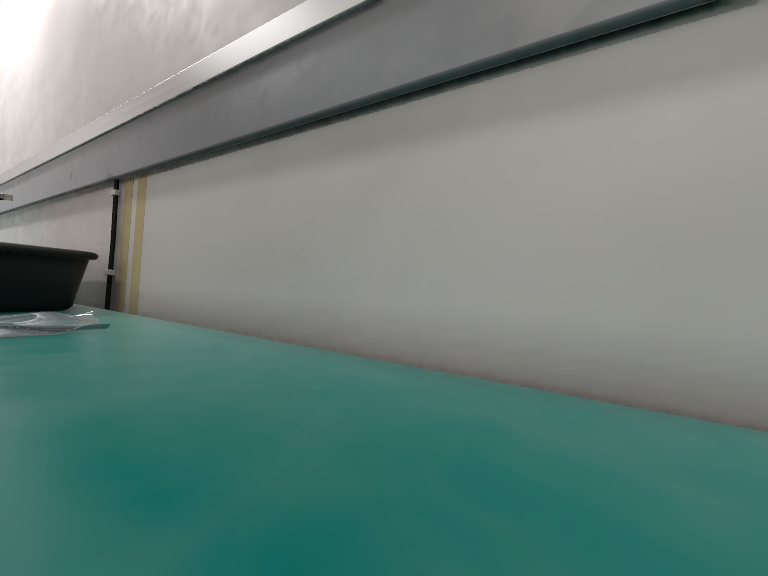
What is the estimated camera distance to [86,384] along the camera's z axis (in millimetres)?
127

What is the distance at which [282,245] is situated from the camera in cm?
27.3

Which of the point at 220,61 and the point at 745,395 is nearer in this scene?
the point at 745,395

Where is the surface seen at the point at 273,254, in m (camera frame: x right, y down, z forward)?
(-0.105, -0.032, 0.278)

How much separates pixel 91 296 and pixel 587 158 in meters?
0.68

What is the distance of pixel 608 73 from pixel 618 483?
0.646 ft

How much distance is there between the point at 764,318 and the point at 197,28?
0.57 metres

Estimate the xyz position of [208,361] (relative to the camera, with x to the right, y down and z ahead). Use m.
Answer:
(-0.106, 0.044, 0.176)

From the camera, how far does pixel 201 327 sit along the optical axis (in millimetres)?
306

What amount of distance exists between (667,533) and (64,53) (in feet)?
3.40

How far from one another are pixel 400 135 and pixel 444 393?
7.21 inches

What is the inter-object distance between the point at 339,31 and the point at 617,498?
0.33 metres

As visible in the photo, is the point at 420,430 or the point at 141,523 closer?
the point at 141,523

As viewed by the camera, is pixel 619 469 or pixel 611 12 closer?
pixel 619 469

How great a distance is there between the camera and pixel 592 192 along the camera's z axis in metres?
0.16

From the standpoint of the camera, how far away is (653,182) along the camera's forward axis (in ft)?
0.49

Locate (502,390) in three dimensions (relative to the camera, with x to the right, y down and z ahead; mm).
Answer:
(62, 54, 153)

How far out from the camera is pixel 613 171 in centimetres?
15.6

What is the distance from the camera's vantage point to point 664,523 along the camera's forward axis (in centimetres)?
6.5

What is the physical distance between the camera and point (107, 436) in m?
0.09

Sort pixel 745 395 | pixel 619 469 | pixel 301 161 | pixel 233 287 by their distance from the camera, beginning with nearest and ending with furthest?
pixel 619 469 → pixel 745 395 → pixel 301 161 → pixel 233 287

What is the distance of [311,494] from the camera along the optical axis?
0.221 feet

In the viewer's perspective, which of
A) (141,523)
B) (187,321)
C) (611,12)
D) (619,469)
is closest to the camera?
(141,523)
